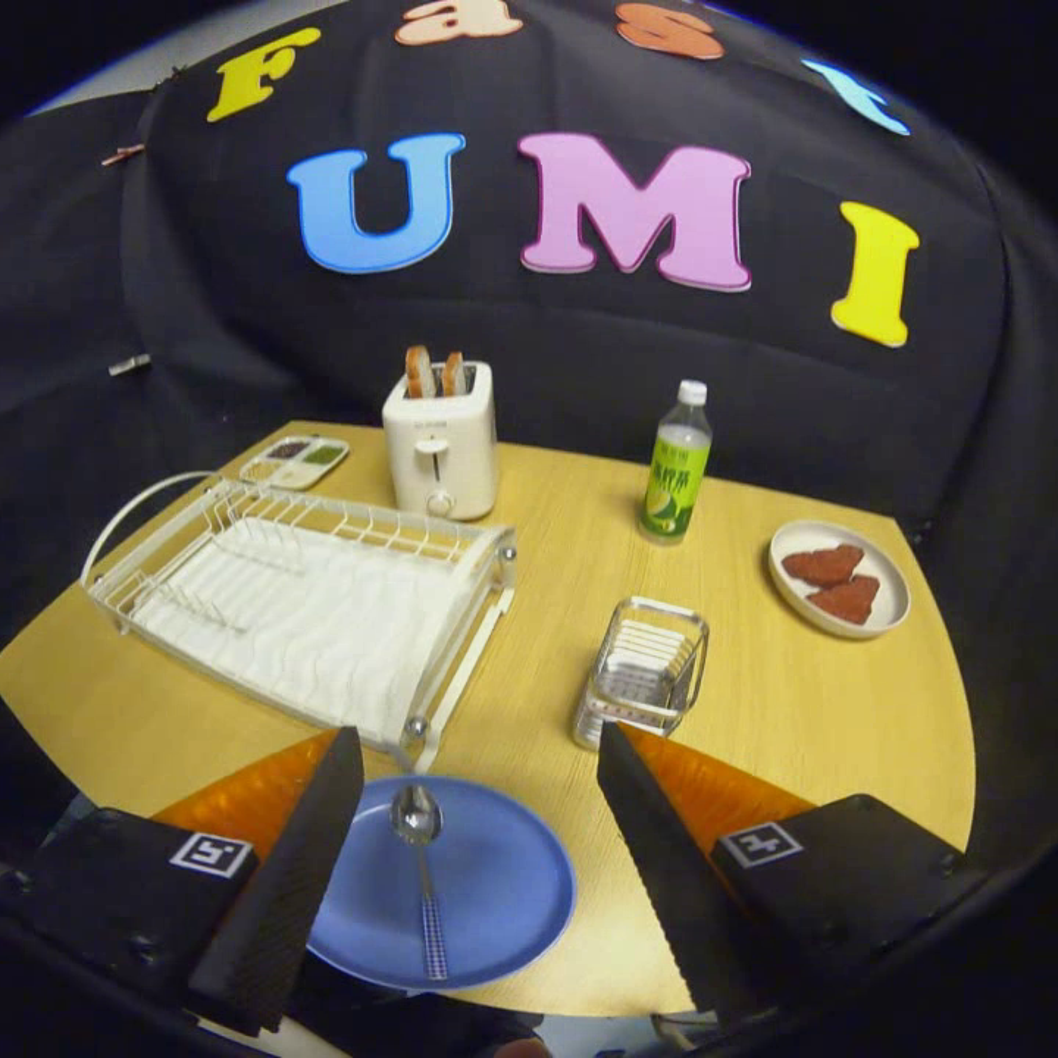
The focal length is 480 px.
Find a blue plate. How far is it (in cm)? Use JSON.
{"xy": [500, 857], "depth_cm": 24.6}
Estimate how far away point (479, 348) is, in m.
0.713
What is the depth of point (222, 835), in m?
0.072
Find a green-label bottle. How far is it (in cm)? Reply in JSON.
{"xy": [682, 445], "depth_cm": 45.3}
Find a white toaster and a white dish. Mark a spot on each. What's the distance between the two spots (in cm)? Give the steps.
White toaster: at (441, 428), depth ≈ 48.7 cm
White dish: at (805, 534), depth ≈ 50.9 cm
Gap across the image ≈ 46.5 cm
Depth gap = 50.9 - 48.7 = 2.2 cm
Total distance = √(gap across the image² + depth gap²) = √(46.5² + 2.2²) = 46.6 cm
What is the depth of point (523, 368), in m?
0.716
